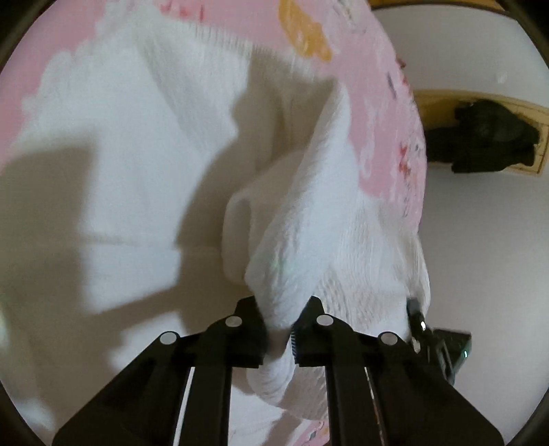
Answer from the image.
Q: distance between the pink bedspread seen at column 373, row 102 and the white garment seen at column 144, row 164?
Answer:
~48.4 cm
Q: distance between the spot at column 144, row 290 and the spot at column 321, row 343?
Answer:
~9.5 cm
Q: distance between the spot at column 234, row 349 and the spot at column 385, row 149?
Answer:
~54.1 cm
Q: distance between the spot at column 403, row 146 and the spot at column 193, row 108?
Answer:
~79.6 cm
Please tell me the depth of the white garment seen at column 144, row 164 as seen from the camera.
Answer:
9.0 cm.
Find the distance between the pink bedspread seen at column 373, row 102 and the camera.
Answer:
Looks like 38.4 cm.
